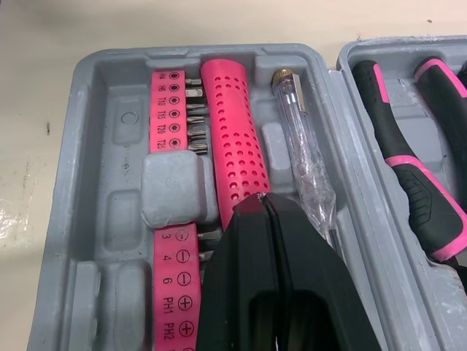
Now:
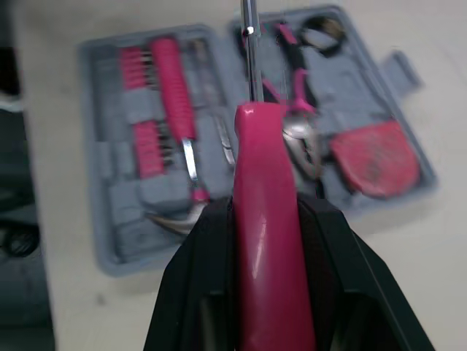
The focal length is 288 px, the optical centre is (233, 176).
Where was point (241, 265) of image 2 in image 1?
on the gripper
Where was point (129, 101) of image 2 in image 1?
[154, 174]
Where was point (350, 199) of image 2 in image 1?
out of view
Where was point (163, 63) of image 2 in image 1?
[227, 105]
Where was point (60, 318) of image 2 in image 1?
out of view
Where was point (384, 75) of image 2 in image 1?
out of view
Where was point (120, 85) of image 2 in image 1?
[142, 135]
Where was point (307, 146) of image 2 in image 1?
out of view
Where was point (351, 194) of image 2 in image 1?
out of view
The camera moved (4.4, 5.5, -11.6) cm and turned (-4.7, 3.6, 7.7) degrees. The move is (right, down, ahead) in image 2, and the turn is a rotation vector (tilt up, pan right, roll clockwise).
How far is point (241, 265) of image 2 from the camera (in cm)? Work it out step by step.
In image 1: it moves with the camera, so can't triangulate
Depth by eye ~ 7.4 cm
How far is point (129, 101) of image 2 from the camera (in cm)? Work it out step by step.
In image 1: (154, 174)
Lens distortion: small
Without the rotation = (154, 174) rotated by (4.7, -3.6, -7.7) degrees = (133, 162)
Disparity in y = 162 - 101 = 61 px
Pixels from centre = 162 - 176 = -14 px
Depth = (focal length * move down - pixels from centre * move ahead) / disparity = (288 * 5.5 - (-14) * (-11.6)) / 61 = (1584 - 162.4) / 61 = 1421.6 / 61 = 23.3 cm
